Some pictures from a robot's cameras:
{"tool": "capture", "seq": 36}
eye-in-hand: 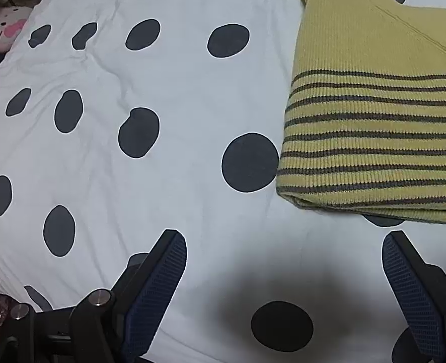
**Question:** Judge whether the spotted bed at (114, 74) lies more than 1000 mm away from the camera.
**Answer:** no

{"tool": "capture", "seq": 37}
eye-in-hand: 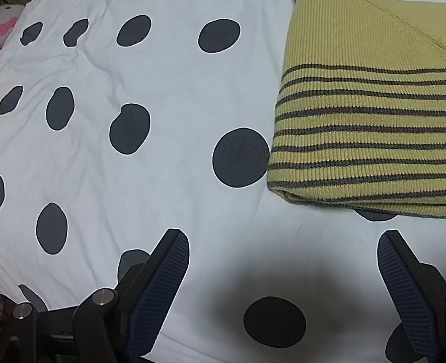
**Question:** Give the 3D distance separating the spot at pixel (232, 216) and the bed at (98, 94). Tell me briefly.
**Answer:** 251 mm or so.

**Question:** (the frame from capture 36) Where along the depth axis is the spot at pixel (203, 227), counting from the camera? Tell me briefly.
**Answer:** The camera is 312 mm from the spot at pixel (203, 227).

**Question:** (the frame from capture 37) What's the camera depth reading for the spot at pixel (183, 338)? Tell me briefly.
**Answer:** The spot at pixel (183, 338) sits about 294 mm away.

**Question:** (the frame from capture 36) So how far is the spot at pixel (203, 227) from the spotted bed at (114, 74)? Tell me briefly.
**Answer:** Somewhere around 258 mm.

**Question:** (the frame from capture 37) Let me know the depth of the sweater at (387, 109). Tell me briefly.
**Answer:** The depth is 246 mm.

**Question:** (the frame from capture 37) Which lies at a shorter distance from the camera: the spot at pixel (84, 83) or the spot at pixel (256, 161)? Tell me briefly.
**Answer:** The spot at pixel (256, 161) is closest.

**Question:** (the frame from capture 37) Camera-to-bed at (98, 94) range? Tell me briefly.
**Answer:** Its depth is about 393 mm.

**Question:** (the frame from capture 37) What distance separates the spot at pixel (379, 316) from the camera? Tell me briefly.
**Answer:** Maybe 246 mm.

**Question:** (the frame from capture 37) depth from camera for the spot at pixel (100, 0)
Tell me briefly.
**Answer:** Roughly 475 mm from the viewpoint.

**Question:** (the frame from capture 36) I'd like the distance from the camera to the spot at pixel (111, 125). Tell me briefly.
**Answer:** 381 mm or so.

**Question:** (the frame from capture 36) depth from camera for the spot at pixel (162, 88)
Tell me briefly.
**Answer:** Somewhere near 378 mm.

